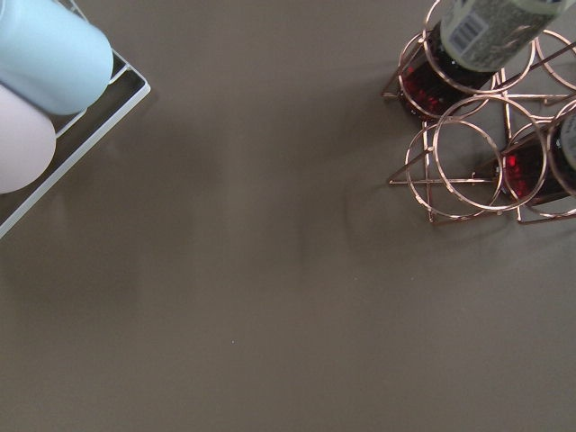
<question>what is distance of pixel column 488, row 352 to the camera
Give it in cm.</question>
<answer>approx. 41.9 cm</answer>
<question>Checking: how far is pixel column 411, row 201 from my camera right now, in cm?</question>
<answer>approx. 43.1 cm</answer>
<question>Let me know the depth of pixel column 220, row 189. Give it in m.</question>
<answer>approx. 0.419 m</answer>
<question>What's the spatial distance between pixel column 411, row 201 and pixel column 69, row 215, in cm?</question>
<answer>approx. 34.1 cm</answer>
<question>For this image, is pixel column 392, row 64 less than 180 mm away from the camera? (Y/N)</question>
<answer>N</answer>
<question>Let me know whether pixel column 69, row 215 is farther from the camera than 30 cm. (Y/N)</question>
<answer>Y</answer>
